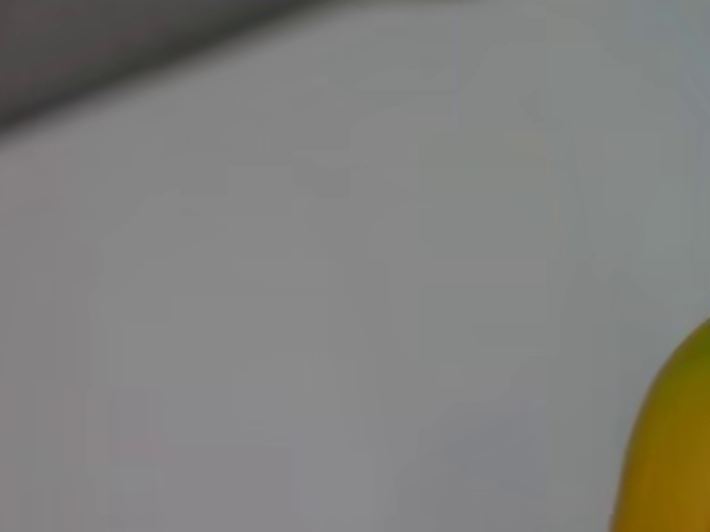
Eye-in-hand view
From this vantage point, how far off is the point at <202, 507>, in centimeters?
35.1 centimeters
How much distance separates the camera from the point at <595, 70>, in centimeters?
41.5 centimeters
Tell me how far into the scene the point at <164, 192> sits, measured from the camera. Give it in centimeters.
44.0 centimeters
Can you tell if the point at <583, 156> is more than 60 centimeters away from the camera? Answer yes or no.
no
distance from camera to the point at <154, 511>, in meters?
0.354 meters
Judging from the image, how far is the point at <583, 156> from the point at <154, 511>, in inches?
6.8 inches
